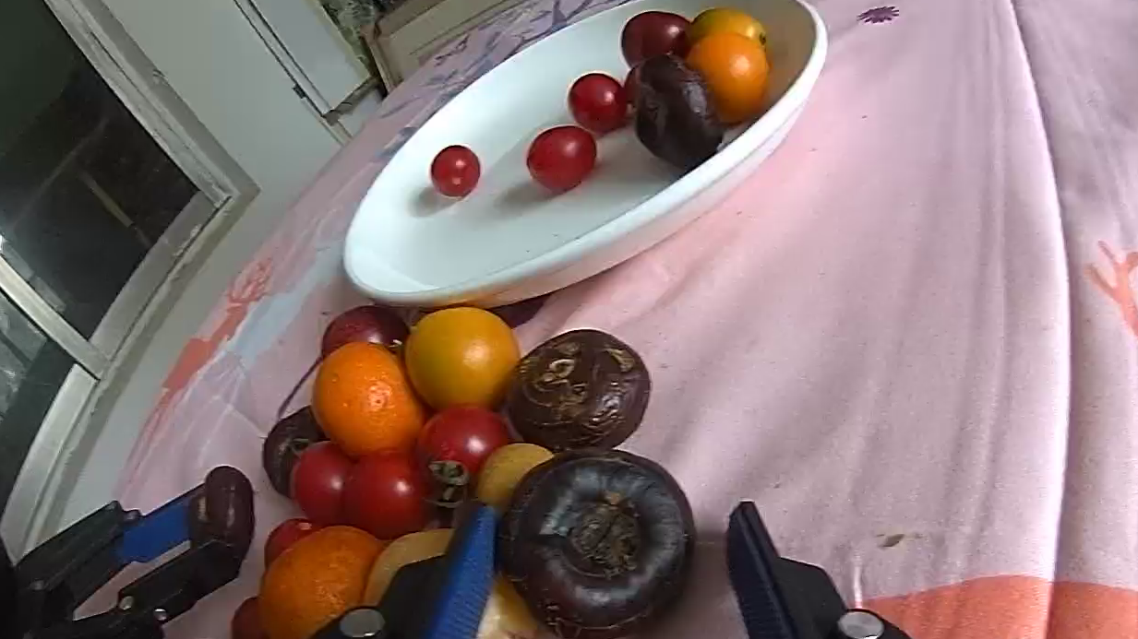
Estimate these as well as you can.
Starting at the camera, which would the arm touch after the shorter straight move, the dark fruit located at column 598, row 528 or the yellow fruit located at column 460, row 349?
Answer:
the dark fruit
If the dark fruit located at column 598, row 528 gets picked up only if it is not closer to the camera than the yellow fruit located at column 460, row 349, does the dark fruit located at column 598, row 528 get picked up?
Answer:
no
